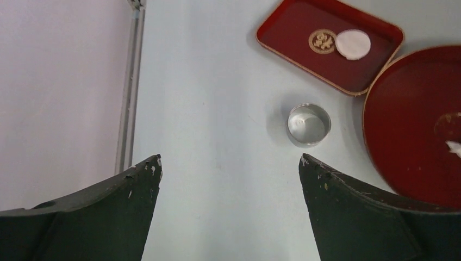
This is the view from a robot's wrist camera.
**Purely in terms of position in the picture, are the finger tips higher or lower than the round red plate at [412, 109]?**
Lower

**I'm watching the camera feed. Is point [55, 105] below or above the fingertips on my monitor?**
Above

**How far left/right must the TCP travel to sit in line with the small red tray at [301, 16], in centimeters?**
Right: 14.8 cm

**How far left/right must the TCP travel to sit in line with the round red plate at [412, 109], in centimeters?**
Right: 30.6 cm

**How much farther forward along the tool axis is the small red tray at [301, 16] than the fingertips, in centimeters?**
41.2 cm

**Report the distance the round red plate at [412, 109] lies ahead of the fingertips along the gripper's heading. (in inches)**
7.8 in

